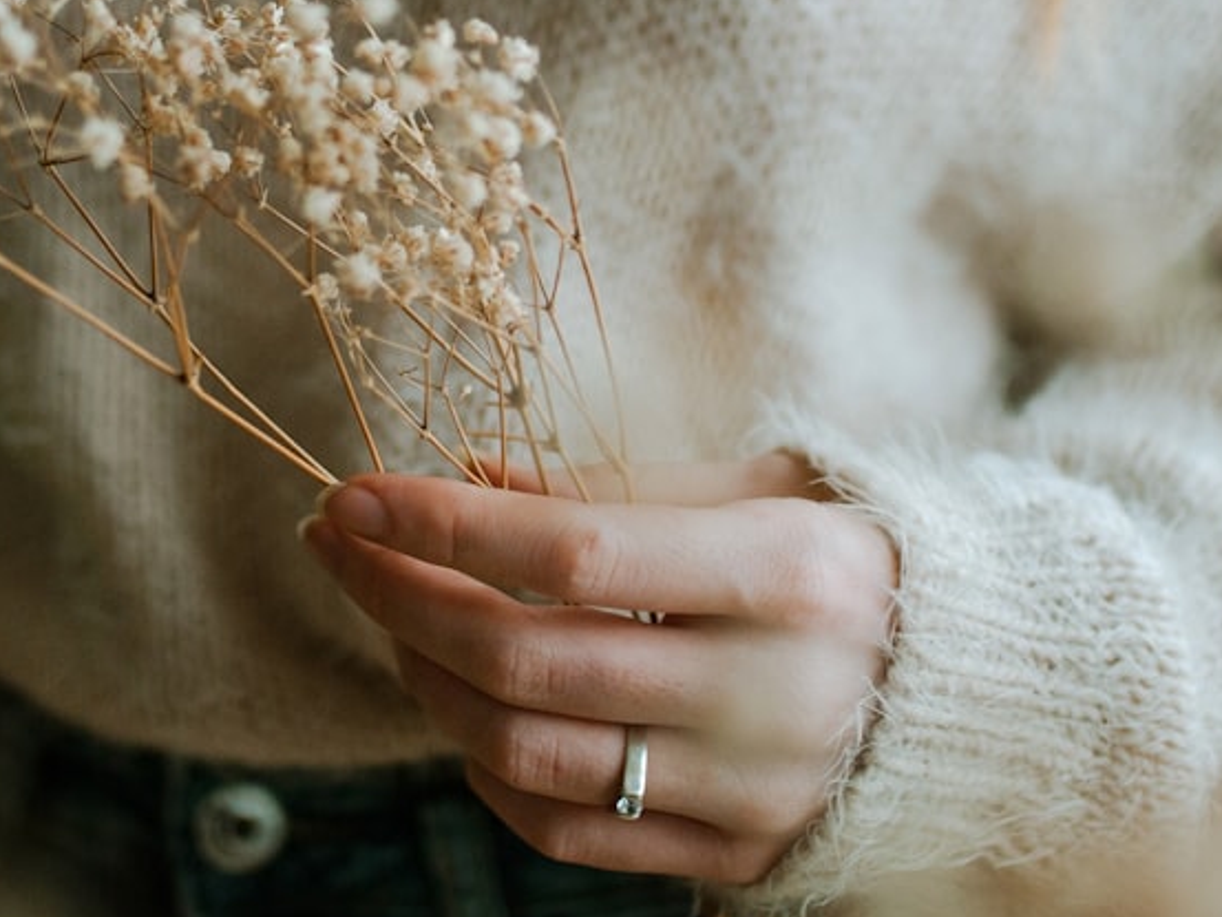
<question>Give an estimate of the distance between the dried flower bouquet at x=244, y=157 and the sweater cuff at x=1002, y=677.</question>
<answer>20.4 cm</answer>
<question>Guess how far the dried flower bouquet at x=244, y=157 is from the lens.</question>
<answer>37.6 cm</answer>
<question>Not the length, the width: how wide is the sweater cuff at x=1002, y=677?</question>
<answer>9.1 cm</answer>
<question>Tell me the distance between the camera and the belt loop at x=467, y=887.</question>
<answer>55.4 cm</answer>
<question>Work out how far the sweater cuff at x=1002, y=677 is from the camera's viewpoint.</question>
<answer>44.7 cm</answer>
